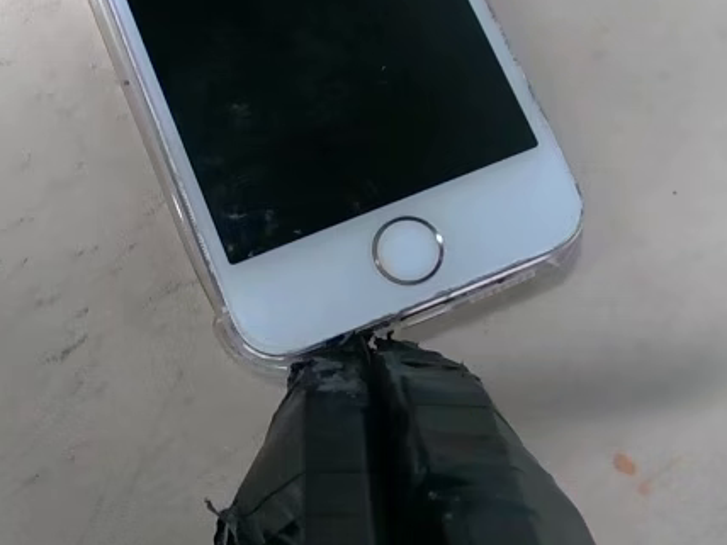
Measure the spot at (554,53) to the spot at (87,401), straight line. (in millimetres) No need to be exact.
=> 99 millimeters
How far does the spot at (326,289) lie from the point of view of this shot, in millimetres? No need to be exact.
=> 99 millimeters
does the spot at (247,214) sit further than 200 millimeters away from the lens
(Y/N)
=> N
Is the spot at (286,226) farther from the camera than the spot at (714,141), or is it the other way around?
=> The spot at (714,141)
